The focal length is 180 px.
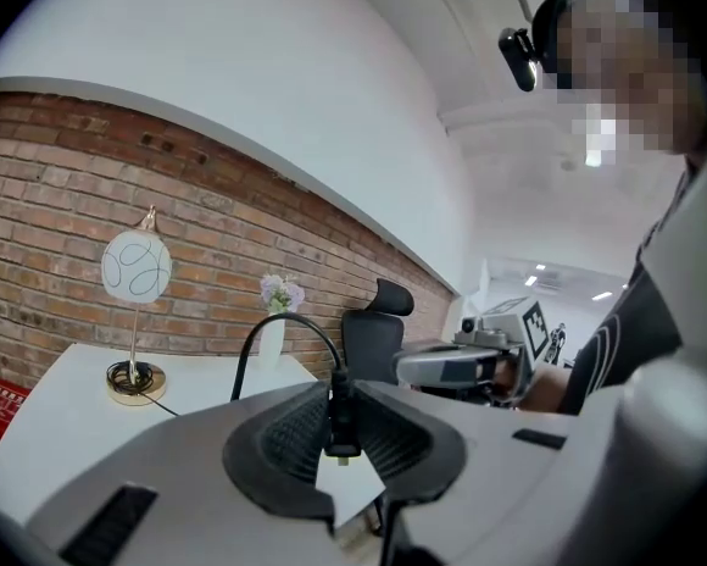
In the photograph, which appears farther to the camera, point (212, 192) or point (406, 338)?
point (406, 338)

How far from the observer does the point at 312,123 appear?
0.513 metres

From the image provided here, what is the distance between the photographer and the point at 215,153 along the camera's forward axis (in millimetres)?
429

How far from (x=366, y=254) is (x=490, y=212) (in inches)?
106.43

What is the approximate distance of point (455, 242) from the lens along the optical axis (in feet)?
6.134

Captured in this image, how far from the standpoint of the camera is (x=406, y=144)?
95.0 centimetres

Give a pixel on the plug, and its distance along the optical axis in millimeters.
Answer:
[341,427], 90 millimeters

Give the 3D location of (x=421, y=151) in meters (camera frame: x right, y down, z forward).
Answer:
(0.474, -0.903, 1.095)

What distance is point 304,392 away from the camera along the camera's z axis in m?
0.084

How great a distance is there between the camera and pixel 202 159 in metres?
0.408

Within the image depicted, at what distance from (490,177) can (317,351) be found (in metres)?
3.115

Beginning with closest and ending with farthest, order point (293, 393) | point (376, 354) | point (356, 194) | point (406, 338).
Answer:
1. point (293, 393)
2. point (356, 194)
3. point (376, 354)
4. point (406, 338)

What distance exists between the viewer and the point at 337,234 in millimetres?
855

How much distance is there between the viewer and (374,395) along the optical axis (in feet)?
0.265

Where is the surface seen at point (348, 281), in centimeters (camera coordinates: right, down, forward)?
(-2.8, -1.0, 95.9)

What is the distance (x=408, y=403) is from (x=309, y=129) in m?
0.738

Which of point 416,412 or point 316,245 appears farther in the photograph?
point 316,245

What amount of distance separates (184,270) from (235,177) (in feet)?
1.124
